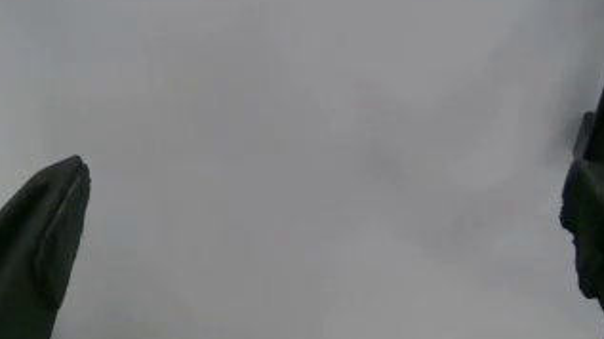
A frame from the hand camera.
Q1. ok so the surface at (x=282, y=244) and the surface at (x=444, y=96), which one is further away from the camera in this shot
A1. the surface at (x=282, y=244)

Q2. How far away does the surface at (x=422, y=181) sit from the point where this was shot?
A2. approx. 282 millimeters

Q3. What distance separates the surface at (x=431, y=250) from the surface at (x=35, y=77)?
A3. approx. 219 millimeters

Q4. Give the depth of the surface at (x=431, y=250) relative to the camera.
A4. approx. 304 millimeters

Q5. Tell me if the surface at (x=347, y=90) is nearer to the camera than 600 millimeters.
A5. yes

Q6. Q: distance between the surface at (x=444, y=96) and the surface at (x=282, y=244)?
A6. approx. 126 millimeters

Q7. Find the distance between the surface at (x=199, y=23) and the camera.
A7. approx. 267 millimeters

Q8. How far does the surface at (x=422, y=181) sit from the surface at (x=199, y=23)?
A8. approx. 120 millimeters

